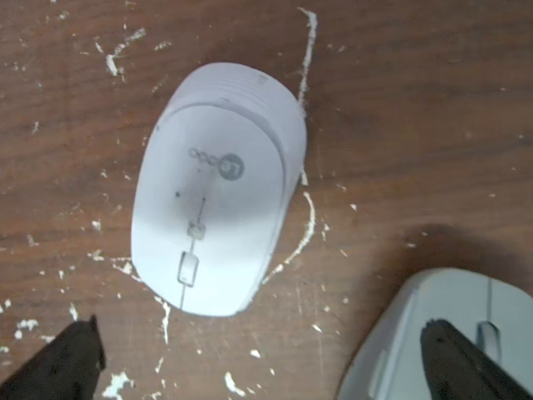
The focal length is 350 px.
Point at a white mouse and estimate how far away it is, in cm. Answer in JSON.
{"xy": [223, 160], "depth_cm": 12.5}
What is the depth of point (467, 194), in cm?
14.2
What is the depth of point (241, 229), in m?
0.126
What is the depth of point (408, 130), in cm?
14.2
